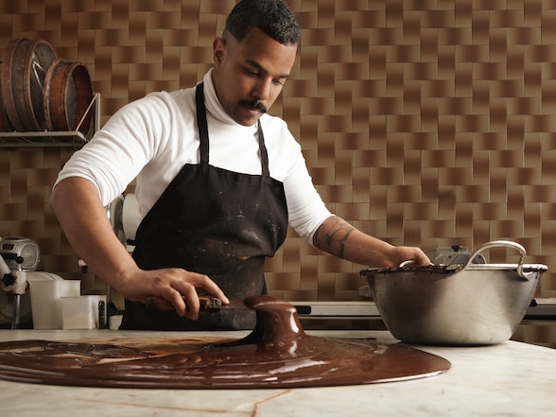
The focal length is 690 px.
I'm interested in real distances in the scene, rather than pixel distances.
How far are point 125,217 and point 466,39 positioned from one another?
191 cm

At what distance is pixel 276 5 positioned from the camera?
188cm

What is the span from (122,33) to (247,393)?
3.11 m

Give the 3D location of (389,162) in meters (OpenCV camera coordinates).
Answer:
(0.56, -0.23, 3.46)

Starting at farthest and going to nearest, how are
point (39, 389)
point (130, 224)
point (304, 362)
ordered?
point (130, 224) > point (304, 362) > point (39, 389)

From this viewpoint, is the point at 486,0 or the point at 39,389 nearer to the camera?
the point at 39,389

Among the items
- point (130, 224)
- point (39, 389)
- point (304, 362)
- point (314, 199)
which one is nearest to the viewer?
point (39, 389)

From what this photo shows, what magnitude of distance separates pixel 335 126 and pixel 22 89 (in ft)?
4.89

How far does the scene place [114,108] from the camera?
138 inches

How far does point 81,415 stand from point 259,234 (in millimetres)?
1362

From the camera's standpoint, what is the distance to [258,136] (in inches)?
81.4

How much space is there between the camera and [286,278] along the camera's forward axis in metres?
3.44

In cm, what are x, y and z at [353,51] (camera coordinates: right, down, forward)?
(38, -80, 350)

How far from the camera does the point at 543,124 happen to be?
3464mm

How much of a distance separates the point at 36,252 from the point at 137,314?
1442mm

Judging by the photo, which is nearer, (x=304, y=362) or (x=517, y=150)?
(x=304, y=362)

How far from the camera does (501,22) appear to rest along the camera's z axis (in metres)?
3.50

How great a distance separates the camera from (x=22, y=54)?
310 centimetres

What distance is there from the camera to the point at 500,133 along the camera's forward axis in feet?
11.4

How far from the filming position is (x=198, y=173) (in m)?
1.92

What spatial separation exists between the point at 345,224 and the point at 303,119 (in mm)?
1477

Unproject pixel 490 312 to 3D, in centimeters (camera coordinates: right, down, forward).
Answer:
(39, 19, 128)

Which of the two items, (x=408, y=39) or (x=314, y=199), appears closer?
(x=314, y=199)
